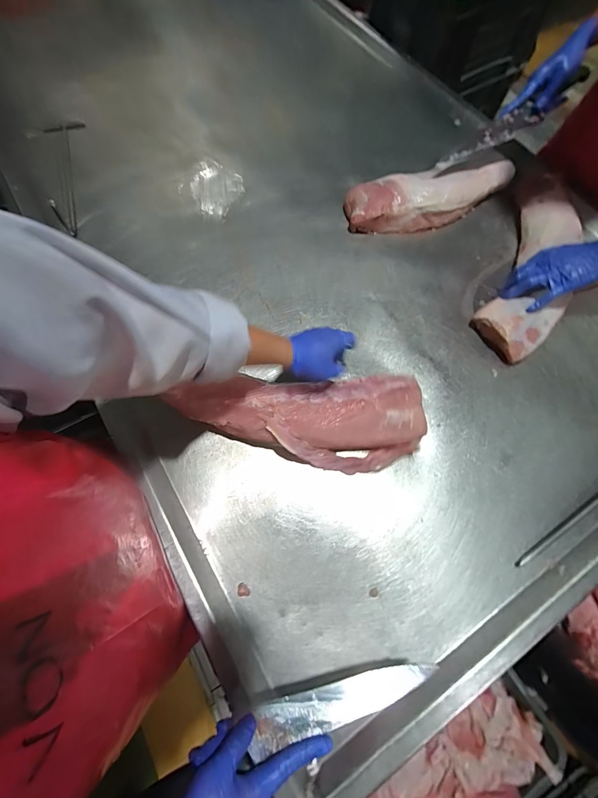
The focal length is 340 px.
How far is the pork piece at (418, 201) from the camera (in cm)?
77.3
